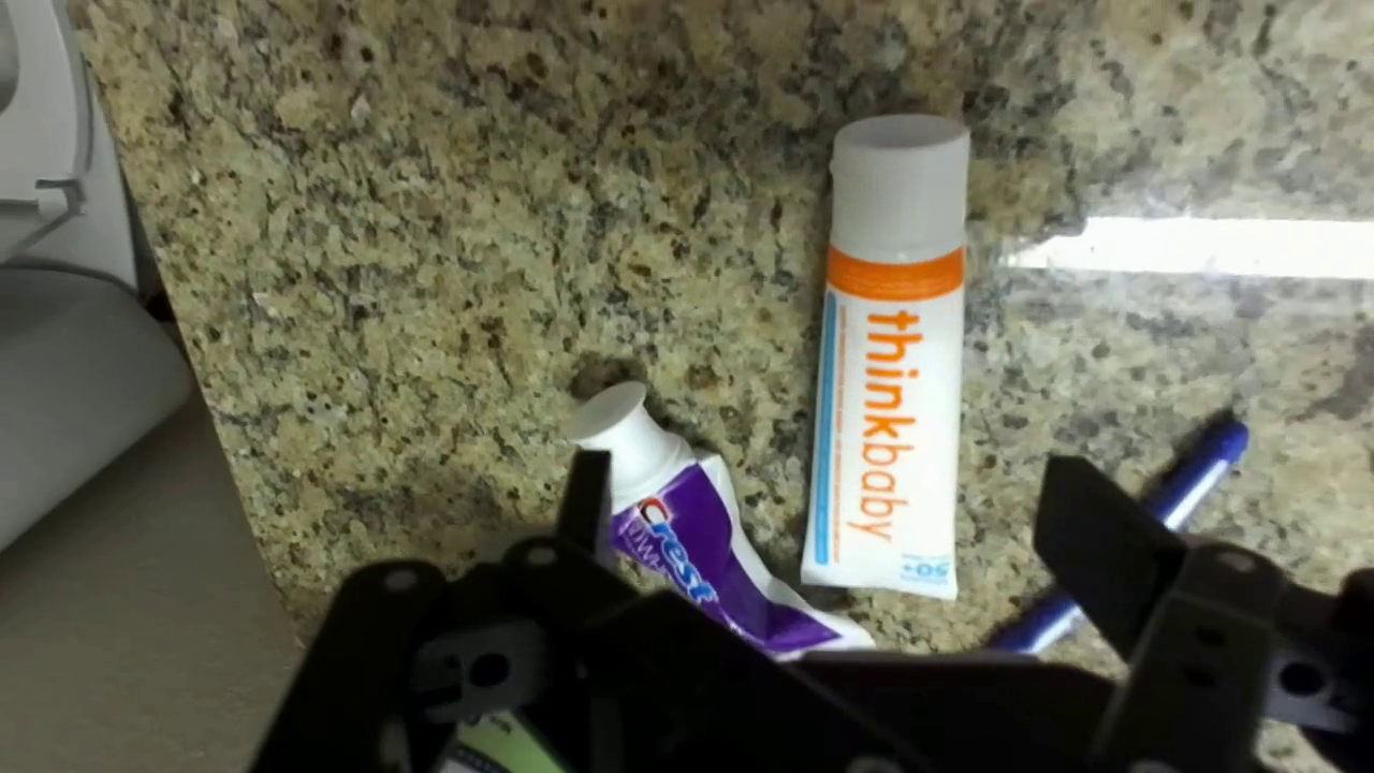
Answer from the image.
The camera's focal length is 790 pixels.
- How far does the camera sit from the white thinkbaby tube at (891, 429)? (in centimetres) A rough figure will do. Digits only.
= 23
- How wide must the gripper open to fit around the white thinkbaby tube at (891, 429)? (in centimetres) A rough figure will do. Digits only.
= 4
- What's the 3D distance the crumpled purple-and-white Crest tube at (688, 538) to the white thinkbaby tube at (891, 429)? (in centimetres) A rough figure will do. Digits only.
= 8
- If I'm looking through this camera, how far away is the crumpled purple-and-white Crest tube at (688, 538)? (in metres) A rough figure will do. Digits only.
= 0.26
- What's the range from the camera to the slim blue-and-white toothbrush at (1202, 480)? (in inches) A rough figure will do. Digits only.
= 9
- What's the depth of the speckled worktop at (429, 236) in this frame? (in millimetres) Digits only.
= 276
